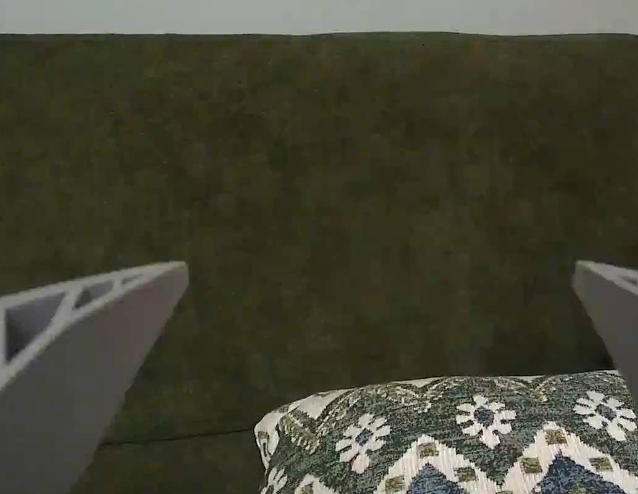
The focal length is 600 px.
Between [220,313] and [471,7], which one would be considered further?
[471,7]

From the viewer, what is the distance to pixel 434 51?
70.3 cm

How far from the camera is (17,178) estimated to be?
62.0 cm

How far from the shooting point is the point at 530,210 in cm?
70.3

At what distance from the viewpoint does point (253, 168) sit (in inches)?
25.75

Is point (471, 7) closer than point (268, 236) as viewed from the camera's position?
No

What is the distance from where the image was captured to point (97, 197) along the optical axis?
2.069 feet

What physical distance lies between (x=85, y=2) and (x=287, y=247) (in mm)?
564

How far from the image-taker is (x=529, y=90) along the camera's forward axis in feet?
2.308

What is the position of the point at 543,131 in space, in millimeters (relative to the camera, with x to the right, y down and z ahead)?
(276, -133, 705)

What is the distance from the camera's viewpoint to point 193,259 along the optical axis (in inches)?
25.63

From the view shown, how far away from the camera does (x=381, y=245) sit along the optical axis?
68.0 cm

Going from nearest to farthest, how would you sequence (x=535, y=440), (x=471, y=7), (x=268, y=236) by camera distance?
(x=535, y=440) → (x=268, y=236) → (x=471, y=7)

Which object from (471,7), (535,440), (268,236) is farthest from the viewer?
(471,7)

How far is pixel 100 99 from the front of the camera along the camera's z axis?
628 millimetres

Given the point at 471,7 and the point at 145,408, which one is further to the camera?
the point at 471,7

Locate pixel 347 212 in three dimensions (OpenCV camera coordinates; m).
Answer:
(0.032, -0.034, 0.673)

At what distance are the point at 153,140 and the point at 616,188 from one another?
0.561 m

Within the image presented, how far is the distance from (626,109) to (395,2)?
1.455 ft

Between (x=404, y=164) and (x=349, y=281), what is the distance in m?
0.145

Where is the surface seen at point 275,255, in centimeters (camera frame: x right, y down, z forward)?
(-4.7, 1.3, 66.4)

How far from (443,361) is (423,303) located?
0.234 ft

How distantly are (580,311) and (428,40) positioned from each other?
383 millimetres
